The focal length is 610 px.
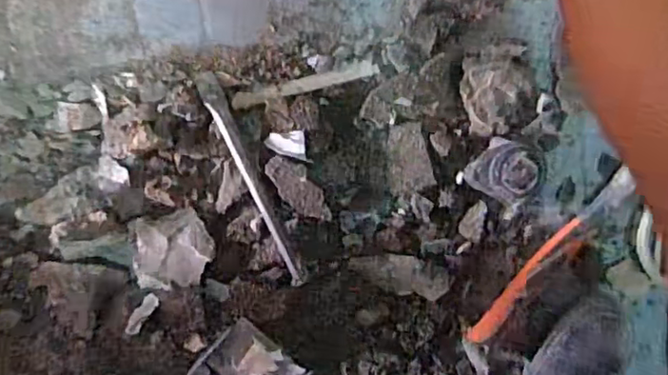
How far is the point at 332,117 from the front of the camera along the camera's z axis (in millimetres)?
652

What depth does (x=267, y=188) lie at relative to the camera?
25.42 inches

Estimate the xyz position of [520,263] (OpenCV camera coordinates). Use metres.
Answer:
(0.212, 0.086, 0.696)

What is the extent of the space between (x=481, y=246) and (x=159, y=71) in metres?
0.398

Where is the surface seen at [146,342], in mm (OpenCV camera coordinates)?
(-204, 168, 666)

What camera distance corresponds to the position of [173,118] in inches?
25.19

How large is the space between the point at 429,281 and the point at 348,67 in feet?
0.824

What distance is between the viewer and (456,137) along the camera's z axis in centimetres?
66.5

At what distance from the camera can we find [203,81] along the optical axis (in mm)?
640

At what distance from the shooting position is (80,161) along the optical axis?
0.639 meters

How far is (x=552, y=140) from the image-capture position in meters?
0.671

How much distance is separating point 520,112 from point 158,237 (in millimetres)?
410

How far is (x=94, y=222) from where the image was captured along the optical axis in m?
0.642

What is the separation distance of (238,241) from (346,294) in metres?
0.134

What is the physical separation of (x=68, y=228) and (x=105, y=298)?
85 mm

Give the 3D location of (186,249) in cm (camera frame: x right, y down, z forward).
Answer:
(-15.8, 6.6, 65.4)

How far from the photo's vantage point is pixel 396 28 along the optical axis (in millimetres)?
656

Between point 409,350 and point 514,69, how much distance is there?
33.1cm
